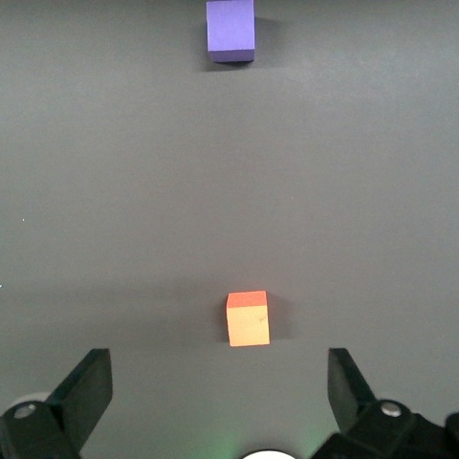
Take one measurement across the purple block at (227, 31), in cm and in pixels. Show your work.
Real span ≈ 6.0 cm
Edge pixels: (207, 31), (253, 31)
Apparent span = 253 − 207 = 46 px
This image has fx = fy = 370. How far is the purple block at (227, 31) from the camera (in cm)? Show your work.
Depth = focal length × real span / apparent span = 370 × 6.0 / 46 = 48.3 cm
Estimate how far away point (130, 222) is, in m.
0.590
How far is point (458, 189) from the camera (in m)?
0.561
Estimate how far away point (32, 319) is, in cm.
62.9
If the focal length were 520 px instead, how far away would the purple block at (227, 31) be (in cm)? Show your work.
Depth = focal length × real span / apparent span = 520 × 6.0 / 46 = 67.8 cm
